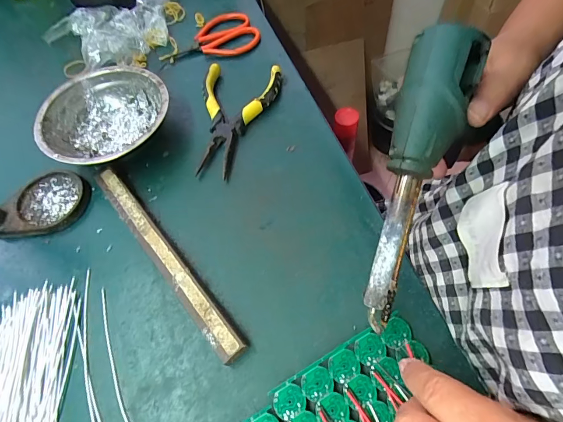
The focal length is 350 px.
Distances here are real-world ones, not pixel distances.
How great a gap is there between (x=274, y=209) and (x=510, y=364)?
0.206 metres

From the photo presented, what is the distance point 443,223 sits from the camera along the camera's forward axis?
9.66 inches

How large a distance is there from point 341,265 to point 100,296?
203mm

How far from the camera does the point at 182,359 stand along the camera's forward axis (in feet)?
0.861

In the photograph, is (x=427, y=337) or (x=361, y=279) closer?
(x=427, y=337)

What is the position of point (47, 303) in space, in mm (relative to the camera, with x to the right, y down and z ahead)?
(-193, 76, 288)

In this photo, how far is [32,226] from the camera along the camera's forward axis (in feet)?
1.044

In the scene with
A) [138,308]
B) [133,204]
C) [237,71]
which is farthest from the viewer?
[237,71]

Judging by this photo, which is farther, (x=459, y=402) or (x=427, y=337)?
(x=427, y=337)

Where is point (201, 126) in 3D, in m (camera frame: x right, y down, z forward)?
(-0.085, -0.089, 0.370)

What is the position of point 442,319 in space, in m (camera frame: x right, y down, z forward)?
(0.120, 0.081, 0.261)

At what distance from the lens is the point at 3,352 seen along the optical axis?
0.269 m

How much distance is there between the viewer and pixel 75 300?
290mm

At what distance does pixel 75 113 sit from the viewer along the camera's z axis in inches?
14.59

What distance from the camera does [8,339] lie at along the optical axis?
0.273m

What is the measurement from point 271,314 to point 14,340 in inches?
7.92

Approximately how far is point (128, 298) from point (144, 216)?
71 mm

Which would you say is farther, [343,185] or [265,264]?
[343,185]

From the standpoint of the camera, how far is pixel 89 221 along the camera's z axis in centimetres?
32.6

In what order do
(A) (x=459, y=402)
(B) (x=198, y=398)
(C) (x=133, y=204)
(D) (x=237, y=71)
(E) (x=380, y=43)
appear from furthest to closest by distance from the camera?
(E) (x=380, y=43), (D) (x=237, y=71), (C) (x=133, y=204), (B) (x=198, y=398), (A) (x=459, y=402)

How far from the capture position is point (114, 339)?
27.2cm

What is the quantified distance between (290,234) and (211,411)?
147 mm

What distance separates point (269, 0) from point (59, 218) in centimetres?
69.2
